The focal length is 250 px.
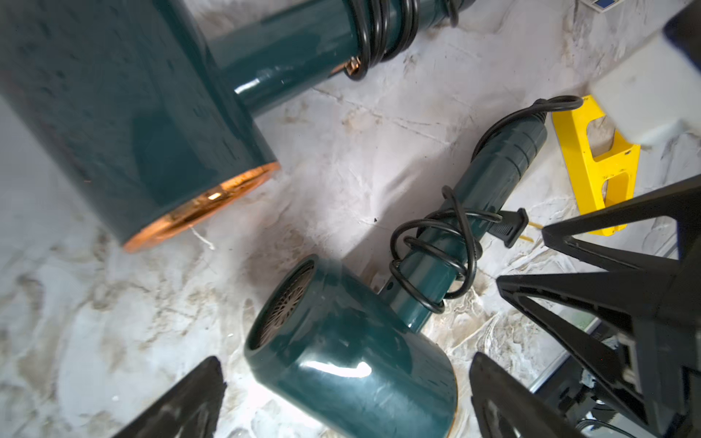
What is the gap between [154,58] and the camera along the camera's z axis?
0.279 ft

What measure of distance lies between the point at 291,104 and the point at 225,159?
0.268 feet

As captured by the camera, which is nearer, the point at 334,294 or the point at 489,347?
the point at 334,294

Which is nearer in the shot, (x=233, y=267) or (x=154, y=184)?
(x=154, y=184)

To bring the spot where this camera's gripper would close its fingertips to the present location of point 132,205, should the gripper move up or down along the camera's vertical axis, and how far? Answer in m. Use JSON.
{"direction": "up", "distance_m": 0.058}

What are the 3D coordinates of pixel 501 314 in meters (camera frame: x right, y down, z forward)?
(0.148, 0.077, 0.235)

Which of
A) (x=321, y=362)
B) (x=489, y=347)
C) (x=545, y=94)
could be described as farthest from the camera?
(x=489, y=347)

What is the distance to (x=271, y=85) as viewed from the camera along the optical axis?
0.12m

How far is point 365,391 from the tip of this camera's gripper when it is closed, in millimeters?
28

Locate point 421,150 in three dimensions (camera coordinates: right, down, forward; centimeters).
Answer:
(5.7, -5.5, 18.7)

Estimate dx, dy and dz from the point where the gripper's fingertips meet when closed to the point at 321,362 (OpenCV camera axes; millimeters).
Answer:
(-11, 4, 11)

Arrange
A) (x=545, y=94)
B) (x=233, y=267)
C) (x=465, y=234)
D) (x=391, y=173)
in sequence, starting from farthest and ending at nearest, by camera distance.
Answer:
(x=545, y=94)
(x=391, y=173)
(x=233, y=267)
(x=465, y=234)

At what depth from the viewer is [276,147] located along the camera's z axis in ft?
0.52

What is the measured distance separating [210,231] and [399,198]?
0.434ft

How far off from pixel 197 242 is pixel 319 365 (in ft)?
0.34

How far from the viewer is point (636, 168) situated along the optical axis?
230 millimetres

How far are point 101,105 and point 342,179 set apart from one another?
12.1cm

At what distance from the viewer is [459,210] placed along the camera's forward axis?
14.3 cm

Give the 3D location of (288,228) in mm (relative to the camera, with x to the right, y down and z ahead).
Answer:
(-39, 1, 168)

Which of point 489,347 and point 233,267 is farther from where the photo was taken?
point 489,347

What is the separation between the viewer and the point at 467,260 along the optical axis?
144 mm

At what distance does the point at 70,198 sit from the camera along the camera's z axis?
13.4 centimetres

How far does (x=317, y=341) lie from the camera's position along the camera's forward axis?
10.6 cm

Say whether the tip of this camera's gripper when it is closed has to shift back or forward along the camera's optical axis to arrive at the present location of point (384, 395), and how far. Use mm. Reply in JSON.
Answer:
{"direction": "forward", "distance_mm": 21}

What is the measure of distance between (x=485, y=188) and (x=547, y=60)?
144 mm

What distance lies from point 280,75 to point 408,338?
0.457ft

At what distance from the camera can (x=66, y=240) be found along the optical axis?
0.445 feet
